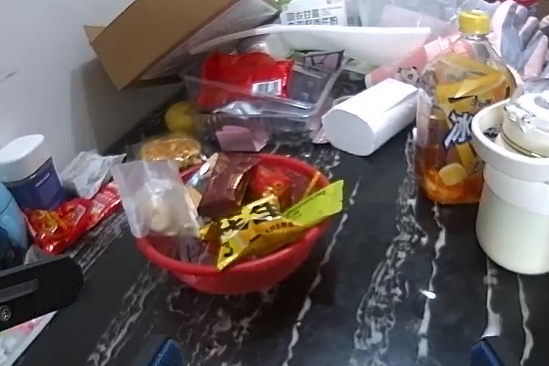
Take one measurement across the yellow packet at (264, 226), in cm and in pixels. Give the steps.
Physical size: about 10.7 cm
Edges: (219, 245), (342, 194)
Size in the image = sqrt((342 - 219)^2 + (245 - 194)^2) = 133 px
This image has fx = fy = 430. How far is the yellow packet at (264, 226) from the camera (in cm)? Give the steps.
Depth = focal length * physical size / size in the image = 430 * 10.7 / 133 = 34.6 cm
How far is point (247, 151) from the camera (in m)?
0.57
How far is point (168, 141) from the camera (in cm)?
55.7
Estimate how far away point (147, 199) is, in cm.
33.3
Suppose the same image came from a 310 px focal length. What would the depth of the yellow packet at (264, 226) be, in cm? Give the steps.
Depth = focal length * physical size / size in the image = 310 * 10.7 / 133 = 24.9 cm
